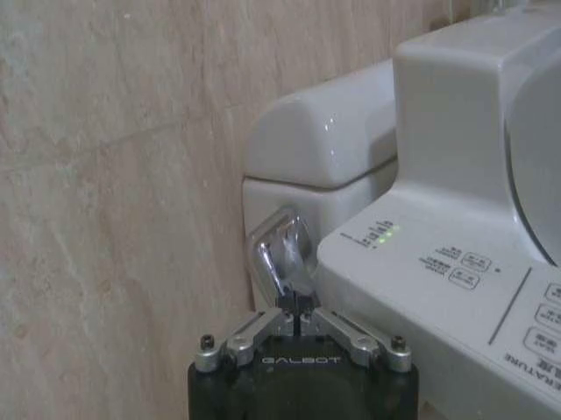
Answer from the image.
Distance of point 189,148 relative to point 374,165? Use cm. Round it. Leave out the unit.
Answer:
22
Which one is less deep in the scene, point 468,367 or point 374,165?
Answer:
point 468,367
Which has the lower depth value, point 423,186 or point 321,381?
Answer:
point 321,381
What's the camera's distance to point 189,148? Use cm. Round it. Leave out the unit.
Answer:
35
